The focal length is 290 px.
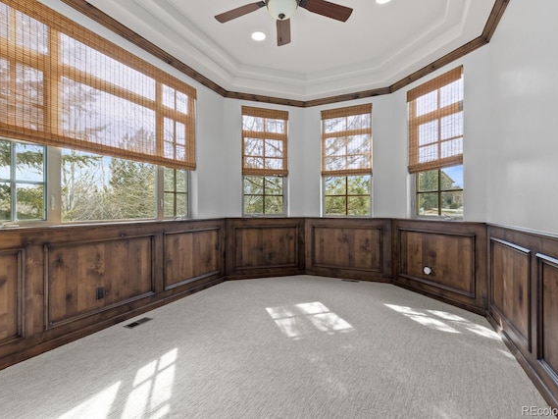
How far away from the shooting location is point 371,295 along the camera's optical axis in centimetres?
388

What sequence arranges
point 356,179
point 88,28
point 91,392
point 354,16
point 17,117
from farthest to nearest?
point 356,179 > point 354,16 > point 88,28 > point 17,117 > point 91,392

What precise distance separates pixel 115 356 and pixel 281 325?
1445 millimetres

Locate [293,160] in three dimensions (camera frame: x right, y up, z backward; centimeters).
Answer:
(25, 85, -511)

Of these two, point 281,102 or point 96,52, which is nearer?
point 96,52

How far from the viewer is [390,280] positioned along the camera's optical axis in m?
4.54

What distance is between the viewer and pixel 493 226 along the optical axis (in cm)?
298

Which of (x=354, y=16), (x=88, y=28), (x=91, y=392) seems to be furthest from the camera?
(x=354, y=16)

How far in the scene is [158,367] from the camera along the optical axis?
208cm

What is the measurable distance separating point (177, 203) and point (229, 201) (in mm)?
989

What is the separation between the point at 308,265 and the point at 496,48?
3.70m

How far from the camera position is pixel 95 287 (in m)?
2.74

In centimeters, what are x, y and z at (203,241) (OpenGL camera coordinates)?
(-110, -47, -425)

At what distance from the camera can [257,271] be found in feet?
15.9

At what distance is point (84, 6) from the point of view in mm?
2631

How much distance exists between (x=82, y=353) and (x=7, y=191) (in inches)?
54.7

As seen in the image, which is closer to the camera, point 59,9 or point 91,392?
point 91,392

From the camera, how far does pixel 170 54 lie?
3603mm

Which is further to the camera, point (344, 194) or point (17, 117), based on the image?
point (344, 194)

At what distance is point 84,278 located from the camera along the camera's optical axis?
8.68 ft

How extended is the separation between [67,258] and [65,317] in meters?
0.50

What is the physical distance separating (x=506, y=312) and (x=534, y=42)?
2128 millimetres

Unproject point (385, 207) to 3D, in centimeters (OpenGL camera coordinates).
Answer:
(166, 3, -464)
